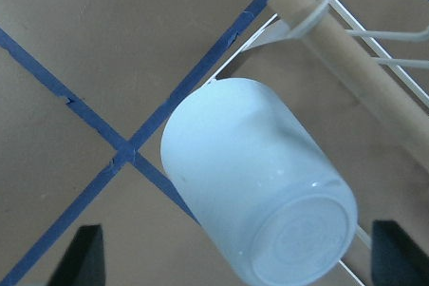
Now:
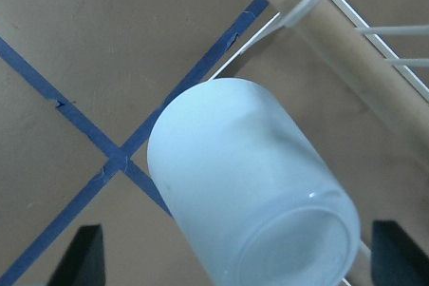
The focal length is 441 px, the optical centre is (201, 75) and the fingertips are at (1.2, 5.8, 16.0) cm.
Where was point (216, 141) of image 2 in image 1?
[228, 137]
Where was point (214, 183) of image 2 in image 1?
[227, 176]
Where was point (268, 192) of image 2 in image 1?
[276, 183]
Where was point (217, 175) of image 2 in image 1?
[230, 168]
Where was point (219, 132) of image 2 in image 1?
[230, 129]
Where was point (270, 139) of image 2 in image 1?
[277, 135]
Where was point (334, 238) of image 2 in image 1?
[335, 222]
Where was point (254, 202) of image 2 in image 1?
[264, 192]
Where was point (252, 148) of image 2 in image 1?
[261, 144]
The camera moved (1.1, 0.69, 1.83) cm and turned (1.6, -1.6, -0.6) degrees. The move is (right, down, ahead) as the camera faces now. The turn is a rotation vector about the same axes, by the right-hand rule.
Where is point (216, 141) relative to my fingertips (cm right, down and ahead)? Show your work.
In image 1: (228, 137)
Lens distortion: small
Without the rotation = (228, 137) rotated by (-1.6, 1.6, 0.6) degrees = (240, 150)
Disparity in x = 240 - 216 = 24 px
Pixels from centre = 240 - 201 = 39 px
Depth = (focal length · move right - pixels from centre · move ahead) / disparity = (441 · 1.1 - 39 · 1.83) / 24 = (485.1 - 71.37) / 24 = 413.73 / 24 = 17.2 cm
Right of the camera = (x - centre x) · depth / focal length = (216 - 201) · 17.2 / 441 = 0.6 cm
Down from the camera = (y - centre y) · depth / focal length = (141 - 75) · 17.2 / 441 = 2.6 cm
Offset = (right, down, depth) - fingertips = (0.6, 2.6, 17.2) - (1.2, 5.8, 16.0) = (-0.6, -3.2, 1.2) cm
Between the fingers? no
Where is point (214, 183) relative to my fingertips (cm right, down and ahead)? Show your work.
In image 1: (227, 176)
Lens distortion: small
Without the rotation = (227, 176) rotated by (-1.6, 1.6, 0.6) degrees = (238, 190)
Disparity in x = 238 - 214 = 24 px
Pixels from centre = 238 - 201 = 37 px
Depth = (focal length · move right - pixels from centre · move ahead) / disparity = (441 · 1.1 - 37 · 1.83) / 24 = (485.1 - 67.71) / 24 = 417.39 / 24 = 17.4 cm
Right of the camera = (x - centre x) · depth / focal length = (214 - 201) · 17.4 / 441 = 0.5 cm
Down from the camera = (y - centre y) · depth / focal length = (183 - 75) · 17.4 / 441 = 4.3 cm
Offset = (right, down, depth) - fingertips = (0.5, 4.3, 17.4) - (1.2, 5.8, 16.0) = (-0.7, -1.5, 1.4) cm
Between the fingers? maybe
